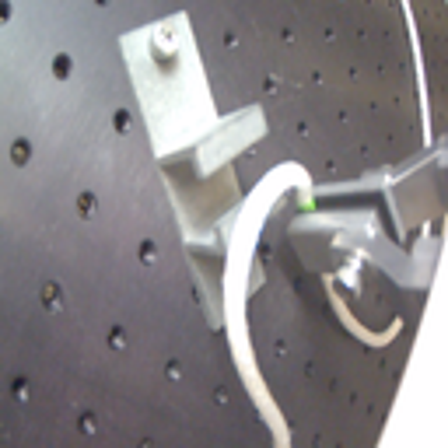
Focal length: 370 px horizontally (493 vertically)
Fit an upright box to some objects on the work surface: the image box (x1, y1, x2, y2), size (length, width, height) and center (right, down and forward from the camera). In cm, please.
1. silver metal bracket: [119, 10, 270, 332]; [8.3, 2.9, 2.7]; [-0.3, -1.4, 12.0] cm

